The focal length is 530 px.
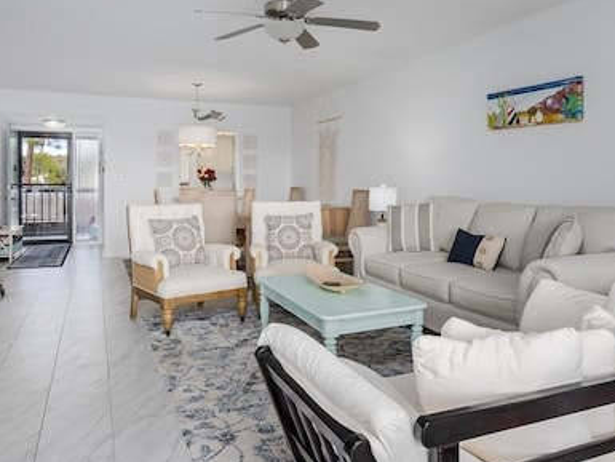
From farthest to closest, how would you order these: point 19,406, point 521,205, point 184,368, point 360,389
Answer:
point 521,205, point 184,368, point 19,406, point 360,389

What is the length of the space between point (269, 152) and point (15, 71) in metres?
4.05

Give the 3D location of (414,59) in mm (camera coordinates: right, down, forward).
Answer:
(1149, -1833, 5681)

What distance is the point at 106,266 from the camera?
7.21 m

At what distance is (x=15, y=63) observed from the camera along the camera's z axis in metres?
5.79

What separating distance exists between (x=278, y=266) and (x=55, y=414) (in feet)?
7.28

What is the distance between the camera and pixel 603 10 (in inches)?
145

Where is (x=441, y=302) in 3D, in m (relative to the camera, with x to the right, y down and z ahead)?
(0.94, 0.51, 3.71)

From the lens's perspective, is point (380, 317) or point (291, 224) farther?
point (291, 224)

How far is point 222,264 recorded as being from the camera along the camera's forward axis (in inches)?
177

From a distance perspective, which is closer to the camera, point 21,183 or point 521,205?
point 521,205

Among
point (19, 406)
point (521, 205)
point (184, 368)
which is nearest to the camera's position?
point (19, 406)

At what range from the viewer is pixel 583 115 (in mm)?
3872

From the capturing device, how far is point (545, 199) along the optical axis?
13.9ft

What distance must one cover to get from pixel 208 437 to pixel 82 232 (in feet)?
29.7

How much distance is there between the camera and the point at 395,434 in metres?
1.12

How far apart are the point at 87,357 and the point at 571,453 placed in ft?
9.93

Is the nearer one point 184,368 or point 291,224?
point 184,368

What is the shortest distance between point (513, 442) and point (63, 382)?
258 cm

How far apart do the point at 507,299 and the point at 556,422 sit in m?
2.00

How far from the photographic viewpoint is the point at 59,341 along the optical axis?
12.4 feet

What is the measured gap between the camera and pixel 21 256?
7.94 m

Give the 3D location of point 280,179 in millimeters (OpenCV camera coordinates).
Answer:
(-475, -892, 9239)
